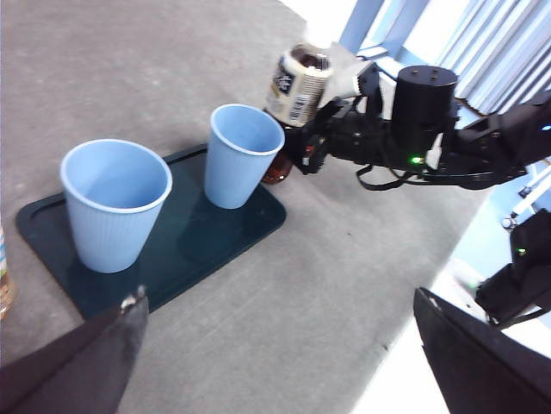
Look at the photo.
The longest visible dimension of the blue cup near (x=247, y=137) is 122mm.
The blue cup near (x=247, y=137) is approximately 73mm in width.
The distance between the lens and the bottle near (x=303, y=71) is 427mm.
